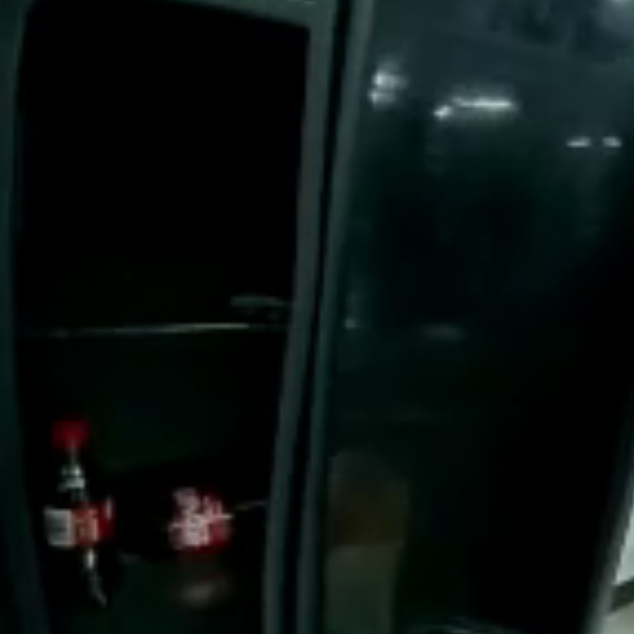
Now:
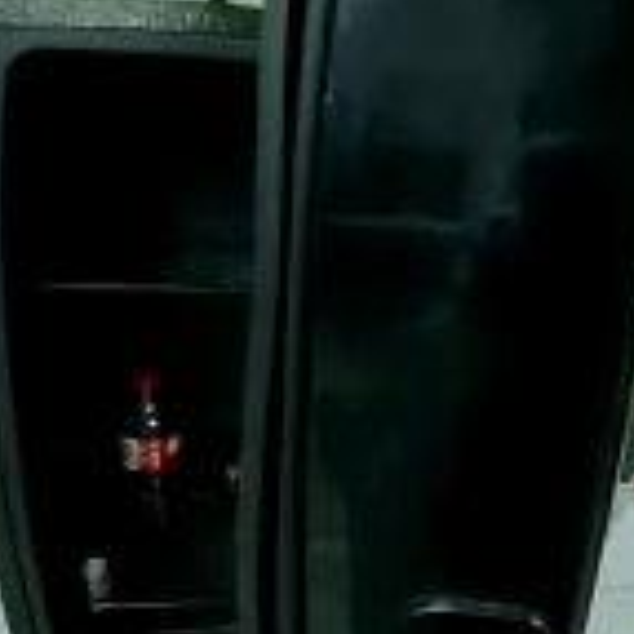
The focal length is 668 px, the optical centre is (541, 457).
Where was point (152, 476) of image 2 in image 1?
[88, 549]
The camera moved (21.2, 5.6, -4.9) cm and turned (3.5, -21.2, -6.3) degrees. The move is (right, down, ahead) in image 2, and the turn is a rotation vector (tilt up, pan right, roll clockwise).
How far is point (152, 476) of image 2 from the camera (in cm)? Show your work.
Same point in image 1: (88, 549)
Lens distortion: too large to triangulate
Estimated depth ≈ 60.4 cm
